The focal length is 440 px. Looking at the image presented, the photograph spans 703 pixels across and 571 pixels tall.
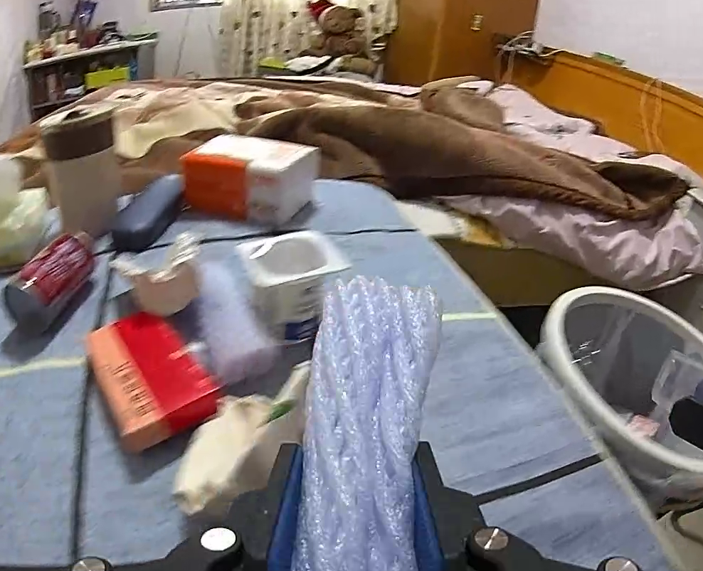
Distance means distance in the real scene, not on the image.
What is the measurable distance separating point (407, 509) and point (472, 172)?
0.774m

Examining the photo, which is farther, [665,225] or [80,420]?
[665,225]

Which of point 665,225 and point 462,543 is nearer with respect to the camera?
point 462,543

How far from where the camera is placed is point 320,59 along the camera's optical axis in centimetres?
232.1

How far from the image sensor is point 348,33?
2376 mm

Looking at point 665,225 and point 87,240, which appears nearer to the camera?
point 87,240

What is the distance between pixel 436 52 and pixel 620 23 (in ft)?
2.968

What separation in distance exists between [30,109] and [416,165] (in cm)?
230.0

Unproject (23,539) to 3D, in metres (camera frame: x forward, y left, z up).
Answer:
(0.151, 0.174, -0.124)

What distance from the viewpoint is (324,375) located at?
11.4cm

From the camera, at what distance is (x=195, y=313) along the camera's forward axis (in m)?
0.311

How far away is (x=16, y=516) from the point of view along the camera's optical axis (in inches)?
6.32

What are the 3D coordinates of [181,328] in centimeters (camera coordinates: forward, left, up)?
(30.2, 12.4, -2.9)

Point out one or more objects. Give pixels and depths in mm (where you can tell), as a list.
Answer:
- foam net sleeve (370,423)
- red box (149,377): 233 mm

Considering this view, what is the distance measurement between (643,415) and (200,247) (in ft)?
1.739

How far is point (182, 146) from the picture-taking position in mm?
709

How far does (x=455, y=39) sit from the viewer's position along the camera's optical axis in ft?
6.214

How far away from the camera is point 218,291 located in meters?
0.296
